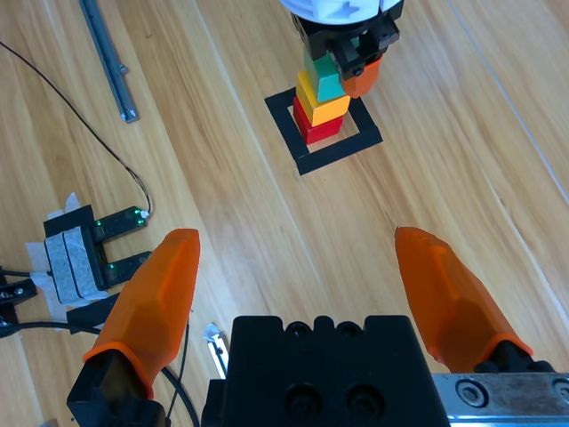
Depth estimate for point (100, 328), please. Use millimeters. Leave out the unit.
364

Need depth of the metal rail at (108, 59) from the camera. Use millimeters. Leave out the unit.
403

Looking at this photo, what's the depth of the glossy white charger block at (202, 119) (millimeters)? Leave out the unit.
no glossy white charger block in view

